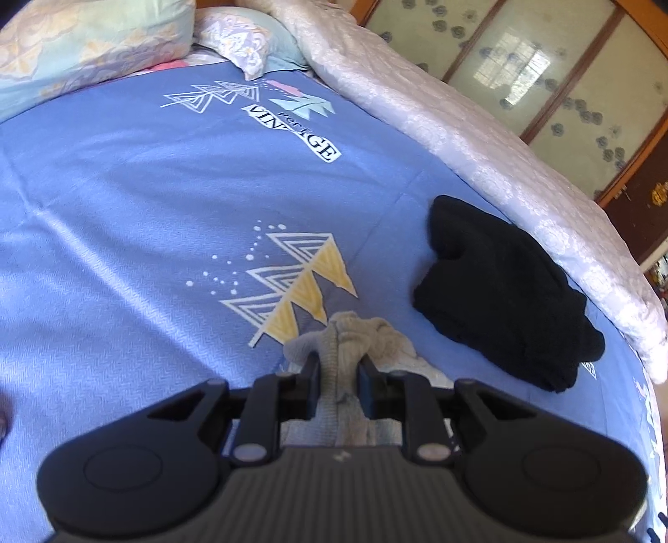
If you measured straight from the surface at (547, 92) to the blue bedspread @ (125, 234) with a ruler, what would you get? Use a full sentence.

distance from the surface at (547, 92) to the blue bedspread @ (125, 234) is roughly 2157 mm

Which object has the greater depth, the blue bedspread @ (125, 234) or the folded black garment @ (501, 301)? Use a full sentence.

Between the blue bedspread @ (125, 234) and the folded black garment @ (501, 301), the one lying at greater depth is the folded black garment.

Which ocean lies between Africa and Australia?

The Indian Ocean

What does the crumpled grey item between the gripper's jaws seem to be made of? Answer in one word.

Fabric

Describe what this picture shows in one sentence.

A black gripper holds a grey cloth item over a bed with a blue printed sheet, with a black garment lying to the right and pillows at the far end.

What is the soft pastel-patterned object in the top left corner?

A pillow

